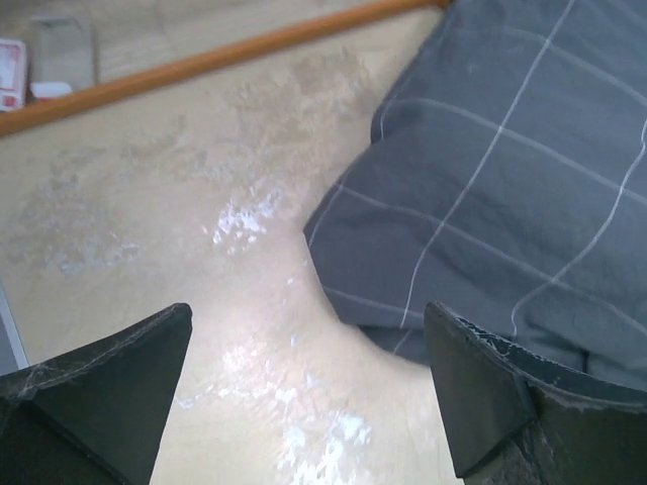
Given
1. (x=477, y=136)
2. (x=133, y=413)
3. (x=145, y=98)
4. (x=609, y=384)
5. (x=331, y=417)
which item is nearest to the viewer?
(x=609, y=384)

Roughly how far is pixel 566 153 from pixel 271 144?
0.25m

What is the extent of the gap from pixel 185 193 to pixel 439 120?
0.773 ft

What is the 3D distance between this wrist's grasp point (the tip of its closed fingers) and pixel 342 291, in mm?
189

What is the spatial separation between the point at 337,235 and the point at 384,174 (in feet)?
0.21

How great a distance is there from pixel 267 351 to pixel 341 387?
0.07 metres

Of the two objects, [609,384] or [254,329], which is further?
[254,329]

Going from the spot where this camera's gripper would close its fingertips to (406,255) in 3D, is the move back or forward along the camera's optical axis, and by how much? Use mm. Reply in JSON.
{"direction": "forward", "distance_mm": 185}

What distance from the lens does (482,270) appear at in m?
0.33

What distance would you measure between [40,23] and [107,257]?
0.24 meters

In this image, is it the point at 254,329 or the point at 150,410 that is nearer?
the point at 150,410

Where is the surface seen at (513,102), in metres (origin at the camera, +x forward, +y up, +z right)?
(0.290, 0.107, 0.137)

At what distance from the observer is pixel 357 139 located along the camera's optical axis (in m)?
0.39

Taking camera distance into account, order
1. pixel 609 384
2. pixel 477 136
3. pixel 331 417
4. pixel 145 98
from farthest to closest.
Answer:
pixel 145 98, pixel 331 417, pixel 477 136, pixel 609 384

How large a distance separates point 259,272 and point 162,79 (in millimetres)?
208

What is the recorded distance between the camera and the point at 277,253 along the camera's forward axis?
36.6 centimetres

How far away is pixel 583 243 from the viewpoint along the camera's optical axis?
289 millimetres

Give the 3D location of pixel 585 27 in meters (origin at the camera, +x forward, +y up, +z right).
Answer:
(0.302, 0.170, 0.200)

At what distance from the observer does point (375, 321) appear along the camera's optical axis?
1.078 feet

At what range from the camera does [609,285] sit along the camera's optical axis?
0.29 metres

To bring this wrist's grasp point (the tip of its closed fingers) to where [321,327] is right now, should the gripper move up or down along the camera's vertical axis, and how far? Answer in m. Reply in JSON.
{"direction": "down", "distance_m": 0.049}

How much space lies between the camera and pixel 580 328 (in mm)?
321

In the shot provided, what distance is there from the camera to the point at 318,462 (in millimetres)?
337

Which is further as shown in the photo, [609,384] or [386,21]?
[386,21]

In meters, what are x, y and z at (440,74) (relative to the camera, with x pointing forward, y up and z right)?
(0.310, 0.136, 0.089)

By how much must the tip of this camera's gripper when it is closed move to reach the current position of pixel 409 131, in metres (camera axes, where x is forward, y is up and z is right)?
(0.157, 0.114, 0.071)

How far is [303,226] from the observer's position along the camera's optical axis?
1.217 ft
